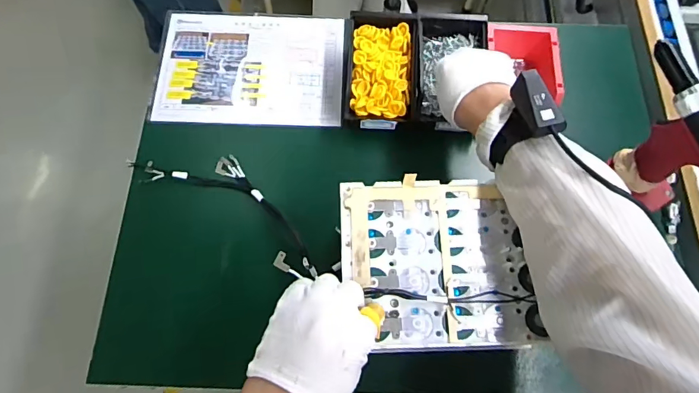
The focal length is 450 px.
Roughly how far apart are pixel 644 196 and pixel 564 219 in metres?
0.247

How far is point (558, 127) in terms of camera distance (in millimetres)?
428

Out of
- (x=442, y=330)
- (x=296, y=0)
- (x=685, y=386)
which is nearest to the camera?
(x=685, y=386)

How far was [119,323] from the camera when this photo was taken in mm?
588

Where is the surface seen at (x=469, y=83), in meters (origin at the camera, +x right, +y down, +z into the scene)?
(0.145, -0.136, 0.537)

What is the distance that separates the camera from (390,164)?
0.678 m

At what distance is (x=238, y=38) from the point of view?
75.3cm

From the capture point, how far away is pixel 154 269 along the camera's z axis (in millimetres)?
613

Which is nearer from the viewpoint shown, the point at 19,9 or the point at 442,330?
the point at 442,330

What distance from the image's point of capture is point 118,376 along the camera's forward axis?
22.36 inches

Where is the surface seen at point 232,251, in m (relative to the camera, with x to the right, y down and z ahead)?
(-0.162, 0.076, 0.621)

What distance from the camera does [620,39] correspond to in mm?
771

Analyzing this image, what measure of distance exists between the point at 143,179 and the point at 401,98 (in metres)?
0.395

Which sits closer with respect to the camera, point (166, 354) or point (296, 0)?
point (166, 354)

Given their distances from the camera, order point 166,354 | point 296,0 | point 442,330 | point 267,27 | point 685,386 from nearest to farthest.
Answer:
point 685,386 → point 442,330 → point 166,354 → point 267,27 → point 296,0

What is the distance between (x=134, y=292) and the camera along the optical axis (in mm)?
602

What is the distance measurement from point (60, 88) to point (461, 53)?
1840 mm

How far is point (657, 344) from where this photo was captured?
1.032ft

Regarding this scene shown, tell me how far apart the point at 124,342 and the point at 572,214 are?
1.815ft

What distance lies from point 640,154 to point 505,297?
0.244 meters

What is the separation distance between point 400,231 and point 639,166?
0.300m

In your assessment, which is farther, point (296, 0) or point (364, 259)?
point (296, 0)

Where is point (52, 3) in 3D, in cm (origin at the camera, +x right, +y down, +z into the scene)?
(-119.7, -77.6, 179.8)
